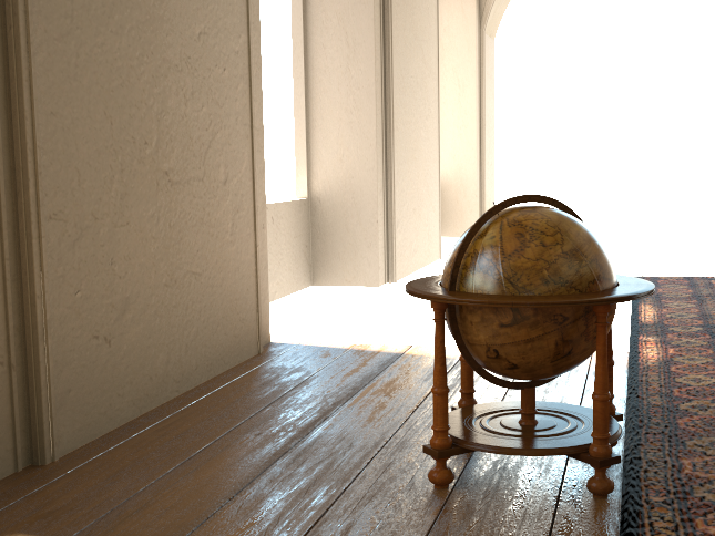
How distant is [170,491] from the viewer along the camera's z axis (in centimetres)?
496

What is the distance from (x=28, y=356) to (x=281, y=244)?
21.2 ft

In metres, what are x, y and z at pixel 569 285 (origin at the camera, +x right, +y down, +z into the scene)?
(1.01, 0.08, 4.62)

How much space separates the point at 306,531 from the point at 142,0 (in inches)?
147

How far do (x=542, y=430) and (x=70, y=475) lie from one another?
2.48 metres

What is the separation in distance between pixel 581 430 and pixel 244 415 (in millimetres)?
2345

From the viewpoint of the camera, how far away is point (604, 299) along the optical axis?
448 centimetres

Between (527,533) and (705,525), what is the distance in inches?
30.6

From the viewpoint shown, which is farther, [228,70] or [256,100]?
[256,100]

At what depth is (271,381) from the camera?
7.34 metres

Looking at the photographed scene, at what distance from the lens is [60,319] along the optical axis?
18.3 ft

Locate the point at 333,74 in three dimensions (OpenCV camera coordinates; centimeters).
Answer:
(-30, -244, 1245)

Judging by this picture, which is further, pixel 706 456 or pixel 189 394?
pixel 189 394

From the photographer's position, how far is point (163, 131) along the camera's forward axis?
22.1 ft

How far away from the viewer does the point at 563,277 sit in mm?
4627

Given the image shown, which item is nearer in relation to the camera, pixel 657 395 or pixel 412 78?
pixel 657 395

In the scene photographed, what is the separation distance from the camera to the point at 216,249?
757 cm

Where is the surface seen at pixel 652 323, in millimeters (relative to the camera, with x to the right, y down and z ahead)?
(2818, 535, 9245)

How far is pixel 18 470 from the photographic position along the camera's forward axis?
5.35 m

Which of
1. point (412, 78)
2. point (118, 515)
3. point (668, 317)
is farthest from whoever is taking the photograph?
point (412, 78)

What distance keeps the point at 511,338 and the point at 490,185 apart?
1677 cm

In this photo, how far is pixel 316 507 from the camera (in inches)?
183

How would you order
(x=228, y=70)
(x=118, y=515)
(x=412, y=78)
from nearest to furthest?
(x=118, y=515)
(x=228, y=70)
(x=412, y=78)
